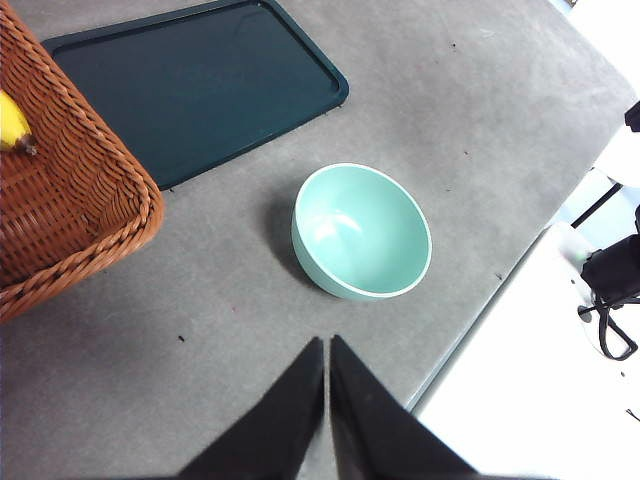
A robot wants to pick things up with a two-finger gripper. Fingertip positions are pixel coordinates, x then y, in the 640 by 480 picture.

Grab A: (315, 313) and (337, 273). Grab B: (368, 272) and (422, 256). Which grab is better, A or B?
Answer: A

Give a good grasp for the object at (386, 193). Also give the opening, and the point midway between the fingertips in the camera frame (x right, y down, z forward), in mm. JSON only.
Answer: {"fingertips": [[369, 251], [415, 296]], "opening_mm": 54, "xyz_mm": [55, 28, 384]}

